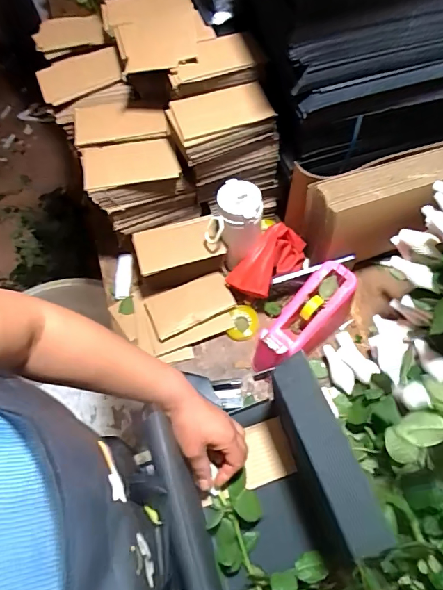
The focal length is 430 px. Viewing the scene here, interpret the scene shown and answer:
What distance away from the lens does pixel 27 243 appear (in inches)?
73.69

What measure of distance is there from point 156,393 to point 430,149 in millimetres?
547

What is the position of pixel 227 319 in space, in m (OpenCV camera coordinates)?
(0.012, 0.041, 0.747)

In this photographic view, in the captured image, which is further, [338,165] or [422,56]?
[338,165]

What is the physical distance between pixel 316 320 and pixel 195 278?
0.246 meters

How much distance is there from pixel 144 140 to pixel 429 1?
45.0 cm

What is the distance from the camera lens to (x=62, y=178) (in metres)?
2.131

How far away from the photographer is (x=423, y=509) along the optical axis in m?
0.556

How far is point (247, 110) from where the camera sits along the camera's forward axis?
23.72 inches

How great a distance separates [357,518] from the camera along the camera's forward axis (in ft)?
1.446

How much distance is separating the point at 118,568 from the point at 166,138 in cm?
58.0

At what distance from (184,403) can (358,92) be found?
0.483 metres

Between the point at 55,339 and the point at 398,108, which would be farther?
the point at 398,108

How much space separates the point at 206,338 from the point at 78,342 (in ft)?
0.933

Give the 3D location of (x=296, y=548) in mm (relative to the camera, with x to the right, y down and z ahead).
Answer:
(103, 338, 589)

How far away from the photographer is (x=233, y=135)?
23.99 inches

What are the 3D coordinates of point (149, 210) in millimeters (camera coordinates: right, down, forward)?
(-119, -143, 725)

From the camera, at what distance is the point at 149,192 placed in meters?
0.683

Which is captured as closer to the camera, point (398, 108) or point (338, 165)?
point (398, 108)

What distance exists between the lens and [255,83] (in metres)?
0.627

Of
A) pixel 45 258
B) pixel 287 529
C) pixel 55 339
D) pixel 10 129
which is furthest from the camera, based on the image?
pixel 10 129

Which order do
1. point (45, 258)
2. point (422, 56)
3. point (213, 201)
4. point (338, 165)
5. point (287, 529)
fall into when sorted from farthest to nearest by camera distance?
point (45, 258), point (213, 201), point (338, 165), point (287, 529), point (422, 56)

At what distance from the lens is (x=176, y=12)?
70.7 cm
